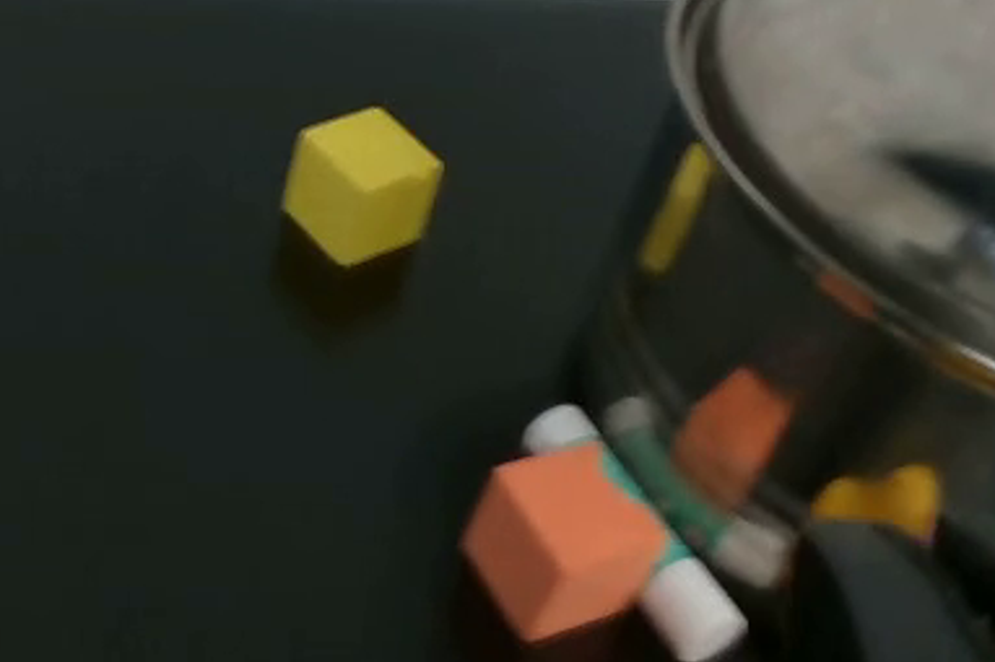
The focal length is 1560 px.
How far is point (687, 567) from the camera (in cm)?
45.0
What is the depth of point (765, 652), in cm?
45.5
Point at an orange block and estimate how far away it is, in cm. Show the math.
Position in the image: (562, 549)
Opposite edges: (515, 463), (611, 614)
Span in the image = √((611 - 515)² + (614 - 463)²) = 179 px
Physical span ≈ 5.1 cm
Depth = focal length · physical span / span in the image = 1560 · 5.1 / 179 = 44.4 cm
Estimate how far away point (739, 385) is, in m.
0.434
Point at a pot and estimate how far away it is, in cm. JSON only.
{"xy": [869, 310], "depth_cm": 38.6}
